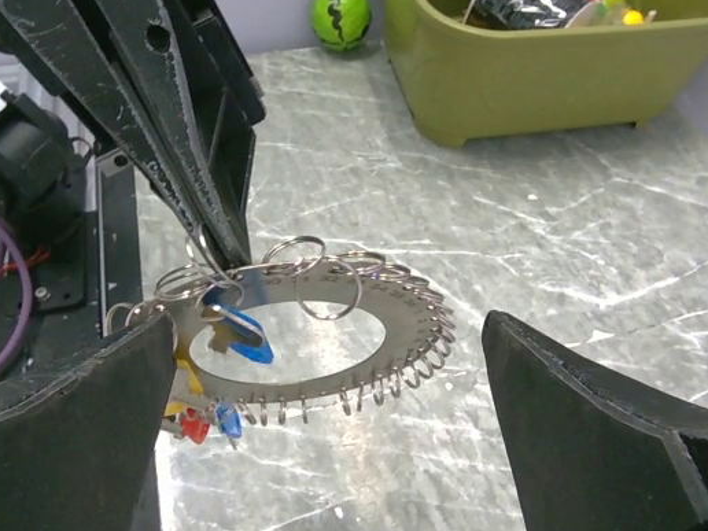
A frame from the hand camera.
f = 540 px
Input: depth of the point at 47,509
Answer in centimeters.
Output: 8.7 centimeters
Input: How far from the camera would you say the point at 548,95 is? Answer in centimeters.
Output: 59.0 centimeters
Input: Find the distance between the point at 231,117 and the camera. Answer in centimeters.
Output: 22.5 centimeters
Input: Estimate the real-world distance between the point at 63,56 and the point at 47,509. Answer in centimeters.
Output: 14.4 centimeters
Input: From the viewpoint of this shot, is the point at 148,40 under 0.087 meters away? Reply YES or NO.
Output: NO
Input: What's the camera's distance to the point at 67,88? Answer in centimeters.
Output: 17.5 centimeters
